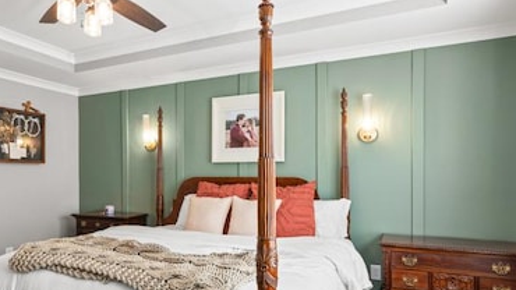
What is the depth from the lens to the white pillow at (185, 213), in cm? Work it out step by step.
Opposite edges: (190, 193), (178, 228)
Real size parallel to the image plane ~ 36.1 cm
Size in the image = sqrt((190 - 178)**2 + (228 - 193)**2) = 37 px
Focal length ~ 400 px
Depth = focal length * real size / size in the image = 400 * 36.1 / 37 = 390.3 cm
